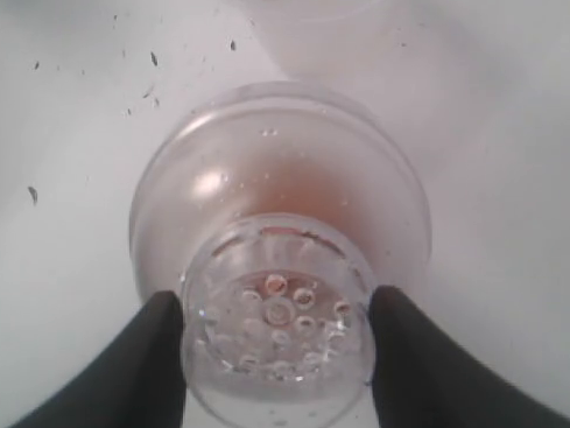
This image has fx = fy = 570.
point 516,314 → point 168,1 length (centimeters) = 29.4
point 515,42 depth (centimeters) = 35.4
point 92,262 distance from lens (centimeters) = 37.6
camera depth of point 60,252 (centimeters) = 37.8
point 516,314 camera range (centimeters) = 35.5
